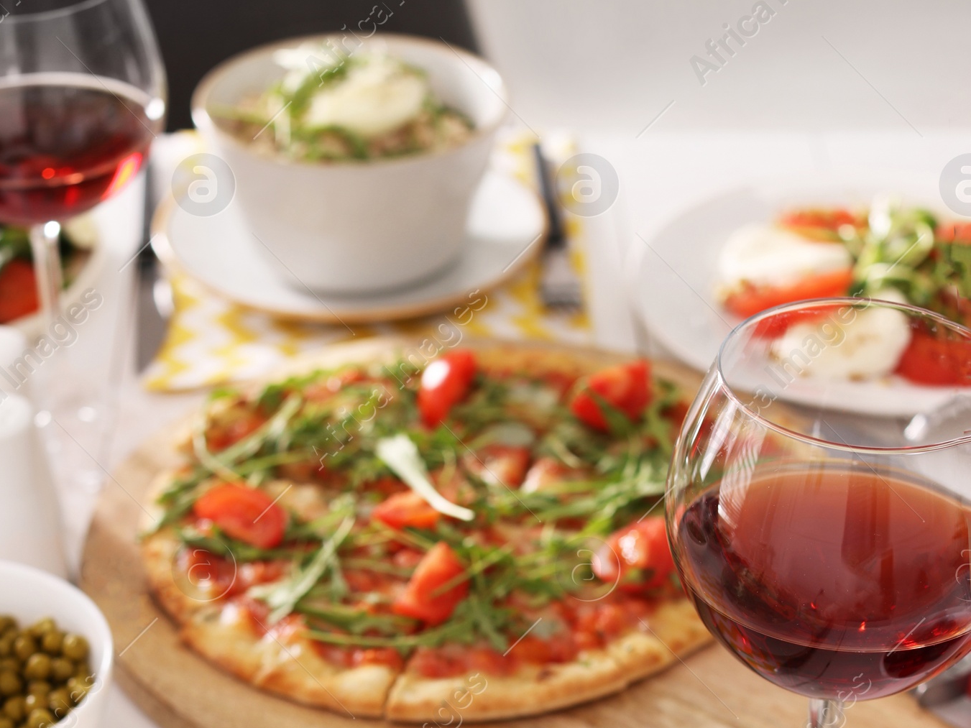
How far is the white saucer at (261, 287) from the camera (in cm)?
129.6
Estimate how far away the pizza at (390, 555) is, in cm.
112.8
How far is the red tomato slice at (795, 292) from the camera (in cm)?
122.3
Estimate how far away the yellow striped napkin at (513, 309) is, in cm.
127.8
